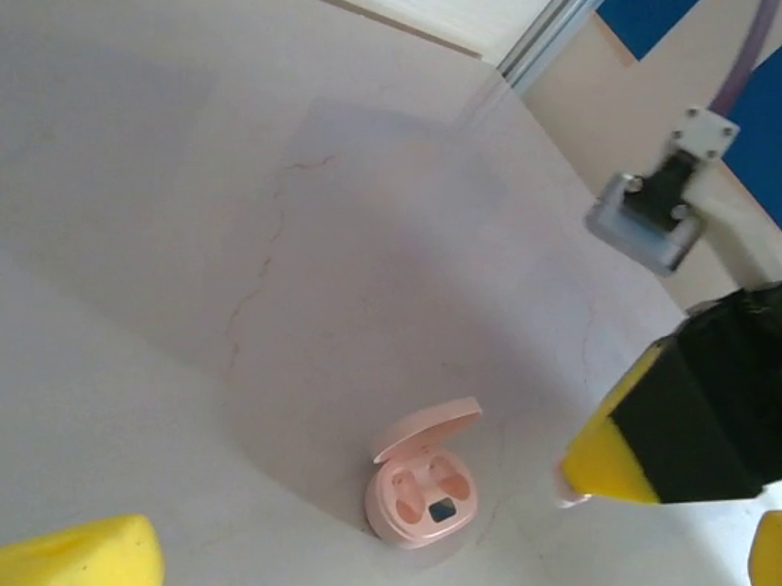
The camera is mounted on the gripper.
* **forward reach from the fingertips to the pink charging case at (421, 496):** 13.5 centimeters
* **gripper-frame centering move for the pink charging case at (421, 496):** left 1.3 centimeters, down 11.2 centimeters
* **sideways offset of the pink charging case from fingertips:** left 1.3 centimeters
